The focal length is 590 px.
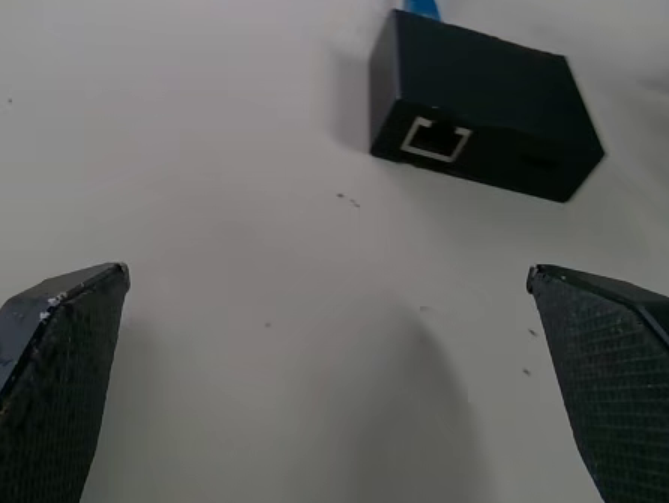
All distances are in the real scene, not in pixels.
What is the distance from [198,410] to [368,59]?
0.118 metres

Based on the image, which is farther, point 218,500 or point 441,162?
point 441,162

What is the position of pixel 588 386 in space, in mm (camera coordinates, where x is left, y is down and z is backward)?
(-35, 19, -86)

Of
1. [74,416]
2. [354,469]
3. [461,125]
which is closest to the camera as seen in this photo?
[74,416]

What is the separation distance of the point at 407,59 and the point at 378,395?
0.263ft

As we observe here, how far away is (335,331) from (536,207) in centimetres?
7.4

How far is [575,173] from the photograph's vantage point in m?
0.152

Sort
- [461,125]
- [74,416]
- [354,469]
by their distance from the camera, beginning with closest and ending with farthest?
[74,416] → [354,469] → [461,125]

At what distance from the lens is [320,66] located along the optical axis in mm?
165

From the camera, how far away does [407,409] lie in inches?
4.34

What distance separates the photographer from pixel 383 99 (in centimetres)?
14.5

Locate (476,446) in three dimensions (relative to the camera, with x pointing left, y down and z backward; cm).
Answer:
(-2.5, 3.5, -11.0)

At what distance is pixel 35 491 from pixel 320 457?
0.048 metres

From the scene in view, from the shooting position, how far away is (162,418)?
9.3cm

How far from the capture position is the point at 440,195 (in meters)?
0.150

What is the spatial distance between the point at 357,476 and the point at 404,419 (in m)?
0.014

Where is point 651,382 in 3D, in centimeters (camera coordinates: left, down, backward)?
(-3.7, 1.5, -7.3)

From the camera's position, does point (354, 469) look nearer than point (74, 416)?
No

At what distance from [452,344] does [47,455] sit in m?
0.080

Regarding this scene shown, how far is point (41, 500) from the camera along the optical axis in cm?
6.4

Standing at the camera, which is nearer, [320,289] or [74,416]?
[74,416]

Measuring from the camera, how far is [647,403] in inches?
2.89

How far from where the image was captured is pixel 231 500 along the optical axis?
0.090 m
